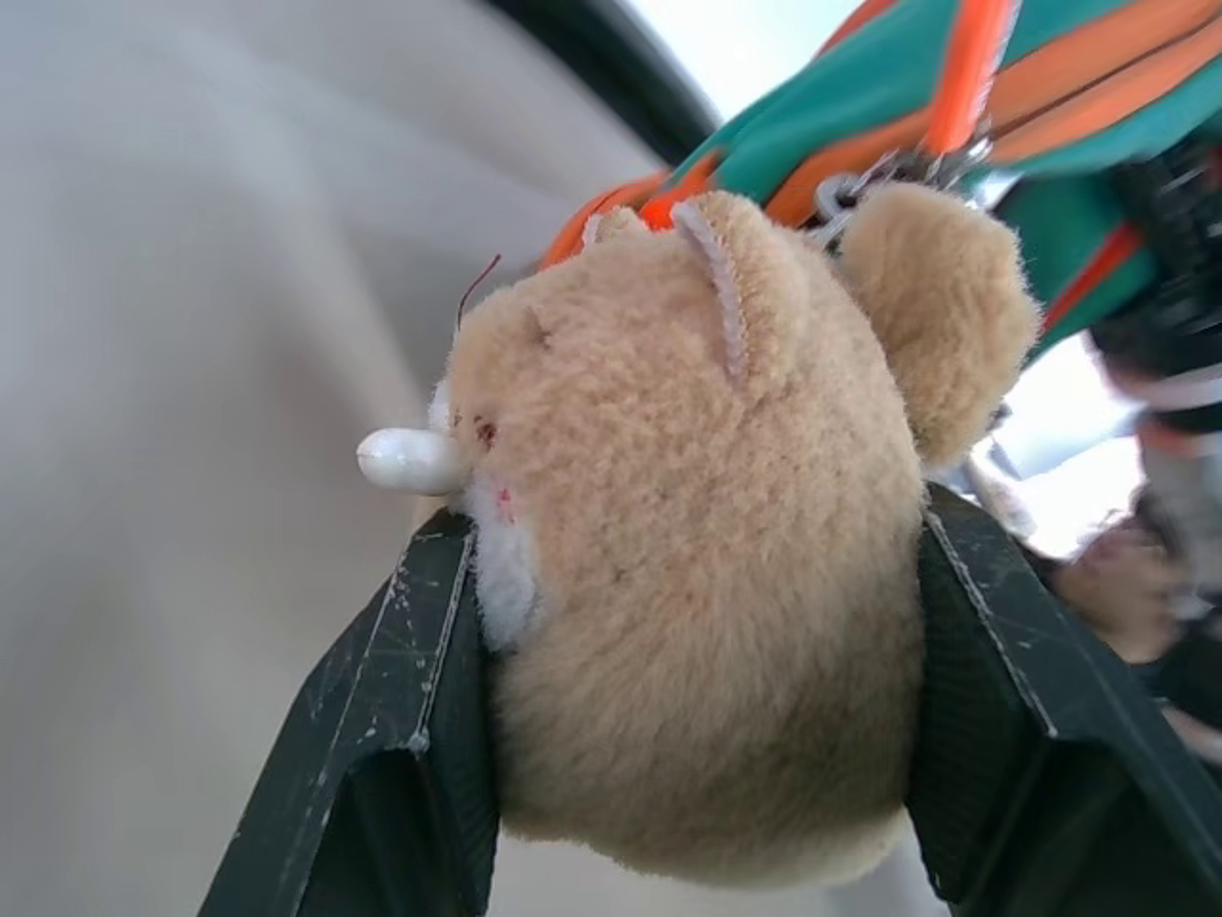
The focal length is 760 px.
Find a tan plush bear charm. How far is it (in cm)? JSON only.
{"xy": [728, 556], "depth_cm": 7.0}
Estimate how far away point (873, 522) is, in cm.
7.3
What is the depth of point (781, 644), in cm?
7.0
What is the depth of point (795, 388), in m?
0.073
